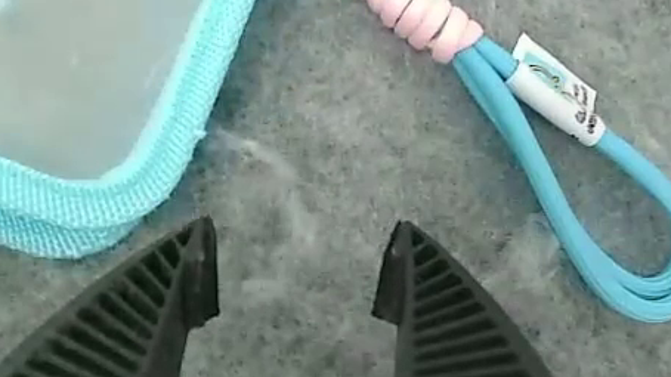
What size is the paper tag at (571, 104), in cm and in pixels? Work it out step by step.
Real size ≈ 2.9 cm
Edges: (519, 64), (604, 129)
Apparent size = √((604 - 519)² + (129 - 64)²) = 107 px
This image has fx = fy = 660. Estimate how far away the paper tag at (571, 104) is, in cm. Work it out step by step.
Depth = focal length · real size / apparent size = 660 · 2.9 / 107 = 17.9 cm
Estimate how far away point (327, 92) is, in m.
0.18
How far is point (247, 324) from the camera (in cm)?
15.5
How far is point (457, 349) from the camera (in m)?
0.10
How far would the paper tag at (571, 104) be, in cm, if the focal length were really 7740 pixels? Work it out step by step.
Depth = focal length · real size / apparent size = 7740 · 2.9 / 107 = 209.8 cm
